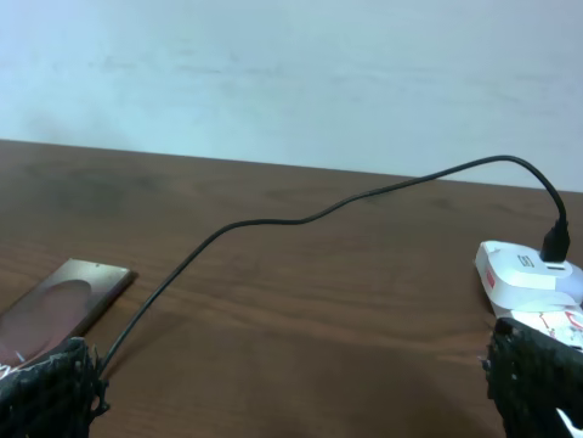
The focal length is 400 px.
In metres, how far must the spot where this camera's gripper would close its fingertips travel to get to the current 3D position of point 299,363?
0.213

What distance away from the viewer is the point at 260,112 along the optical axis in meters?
0.577

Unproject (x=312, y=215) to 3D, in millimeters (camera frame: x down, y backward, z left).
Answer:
(-4, -474, -25)

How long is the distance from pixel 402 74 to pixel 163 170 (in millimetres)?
360

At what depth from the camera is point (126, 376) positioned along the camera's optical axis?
27.8 cm

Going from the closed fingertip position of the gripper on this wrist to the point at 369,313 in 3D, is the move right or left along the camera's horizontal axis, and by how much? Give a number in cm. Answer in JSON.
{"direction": "right", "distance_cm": 7.0}

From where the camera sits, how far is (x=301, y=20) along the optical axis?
507mm

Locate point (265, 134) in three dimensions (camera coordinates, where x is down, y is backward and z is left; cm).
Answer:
(-12.7, -59.3, 4.0)

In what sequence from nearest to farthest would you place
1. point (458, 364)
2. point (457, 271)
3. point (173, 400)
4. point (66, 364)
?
point (66, 364) < point (173, 400) < point (458, 364) < point (457, 271)

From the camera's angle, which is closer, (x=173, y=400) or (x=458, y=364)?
(x=173, y=400)

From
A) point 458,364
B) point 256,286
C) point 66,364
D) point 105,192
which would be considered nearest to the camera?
point 66,364

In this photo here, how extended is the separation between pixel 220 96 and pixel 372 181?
10.02 inches

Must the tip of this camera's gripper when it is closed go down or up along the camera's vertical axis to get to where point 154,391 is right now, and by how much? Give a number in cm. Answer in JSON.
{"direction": "down", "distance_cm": 8.5}

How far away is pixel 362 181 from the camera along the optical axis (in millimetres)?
567

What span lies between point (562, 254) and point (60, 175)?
607 millimetres

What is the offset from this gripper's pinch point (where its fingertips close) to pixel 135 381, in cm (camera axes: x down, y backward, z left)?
(8.1, -18.0, 10.7)

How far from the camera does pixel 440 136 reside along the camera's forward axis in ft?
1.789

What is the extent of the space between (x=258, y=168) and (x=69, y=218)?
0.265 metres

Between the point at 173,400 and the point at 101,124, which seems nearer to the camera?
the point at 173,400

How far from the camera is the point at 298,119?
57.3 cm

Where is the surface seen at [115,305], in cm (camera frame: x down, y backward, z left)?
(7.6, -33.7, 15.3)

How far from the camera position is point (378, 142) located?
0.566 metres

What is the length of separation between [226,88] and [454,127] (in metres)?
0.323

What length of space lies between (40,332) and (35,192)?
0.935ft

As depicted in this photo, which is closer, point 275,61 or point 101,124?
point 275,61

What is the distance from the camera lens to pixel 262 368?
0.951 feet

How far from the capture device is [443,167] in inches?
22.26
